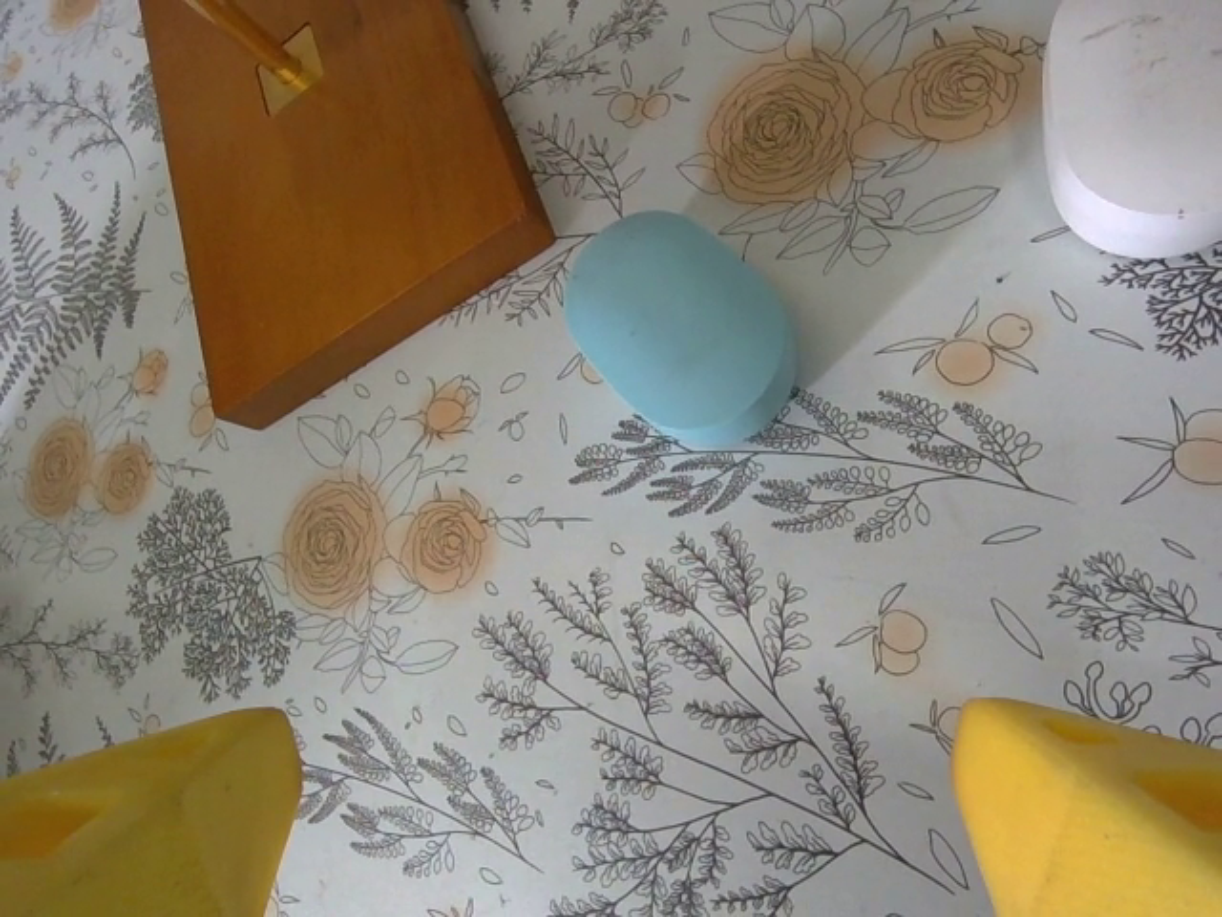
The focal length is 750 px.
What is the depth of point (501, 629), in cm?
19.6
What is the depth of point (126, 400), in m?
0.279
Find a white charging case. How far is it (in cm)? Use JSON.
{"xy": [1137, 115], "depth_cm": 13.5}
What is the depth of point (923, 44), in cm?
18.0
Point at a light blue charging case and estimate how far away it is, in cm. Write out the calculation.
Position in the image: (682, 329)
Edge pixels: (591, 236), (774, 419)
Apparent span = sqrt((774 - 591)**2 + (419 - 236)**2) = 259 px
True span ~ 6.1 cm
Depth = focal length * true span / apparent span = 750 * 6.1 / 259 = 17.7 cm
